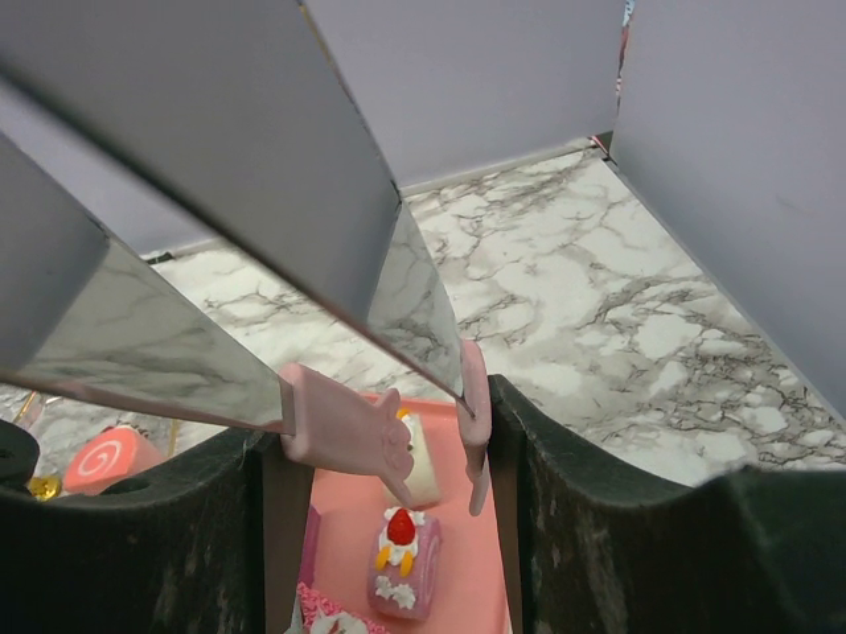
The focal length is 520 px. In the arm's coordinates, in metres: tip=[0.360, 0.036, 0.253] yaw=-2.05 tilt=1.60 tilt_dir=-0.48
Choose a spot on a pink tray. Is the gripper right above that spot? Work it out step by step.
Pink tray: pixel (471, 604)
Going straight down, the gripper lands at: (469, 600)
Error right in the image ≈ 0.001 m
Error up in the image ≈ -0.003 m
Image right, in the arm's axes = (cos(yaw), sin(yaw)) = (cos(-2.05), sin(-2.05)) = (-0.461, -0.887)
Image up, in the arm's axes = (-sin(yaw), cos(yaw)) = (0.887, -0.461)
Move = error right * image right + error up * image up = 0.001 * (-0.461, -0.887) + (-0.003) * (0.887, -0.461) = (-0.003, 0.000) m
Target = tip + move = (0.360, 0.036) + (-0.003, 0.000) = (0.357, 0.036) m
Distance to move = sqrt((-0.003)^2 + 0.000^2) = 0.003 m
Lined up (within 0.02 m)? 0.003 < 0.02, so yes
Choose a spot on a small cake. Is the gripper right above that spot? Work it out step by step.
Small cake: pixel (406, 544)
Going straight down, the gripper lands at: (469, 600)
Error right in the image ≈ -0.031 m
Error up in the image ≈ 0.019 m
Image right, in the arm's axes = (cos(yaw), sin(yaw)) = (cos(-2.05), sin(-2.05)) = (-0.461, -0.887)
Image up, in the arm's axes = (-sin(yaw), cos(yaw)) = (0.887, -0.461)
Move = error right * image right + error up * image up = -0.031 * (-0.461, -0.887) + 0.019 * (0.887, -0.461) = (0.031, 0.019) m
Target = tip + move = (0.360, 0.036) + (0.031, 0.019) = (0.391, 0.055) m
Distance to move = sqrt(0.031^2 + 0.019^2) = 0.036 m
Lined up (within 0.02 m)? 0.036 >= 0.02, so no
